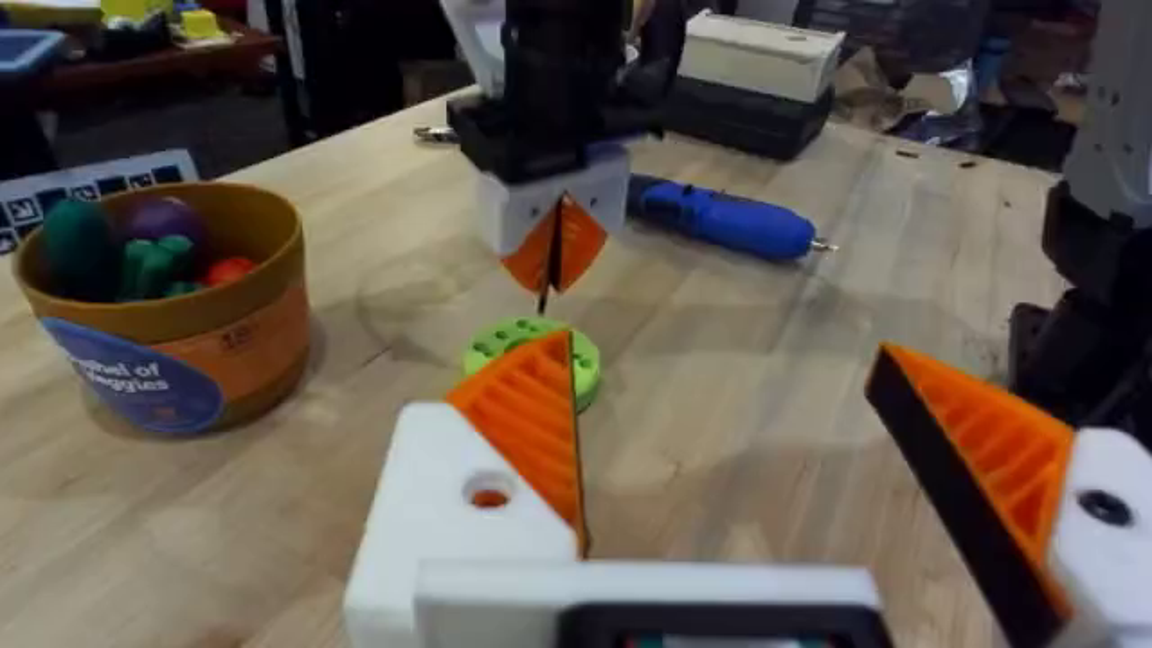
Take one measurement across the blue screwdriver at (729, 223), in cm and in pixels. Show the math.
True span ≈ 4.2 cm
Endpoints: (724, 245), (737, 198)
Span in the image = √((737 − 724)² + (245 − 198)²) = 49 px
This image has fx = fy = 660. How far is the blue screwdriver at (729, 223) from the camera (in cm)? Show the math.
Depth = focal length × true span / span in the image = 660 × 4.2 / 49 = 56.6 cm
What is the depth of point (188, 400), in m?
0.35
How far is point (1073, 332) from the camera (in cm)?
41.1
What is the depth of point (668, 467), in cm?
38.1
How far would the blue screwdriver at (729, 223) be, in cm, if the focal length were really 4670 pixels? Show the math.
Depth = focal length × true span / span in the image = 4670 × 4.2 / 49 = 400.3 cm
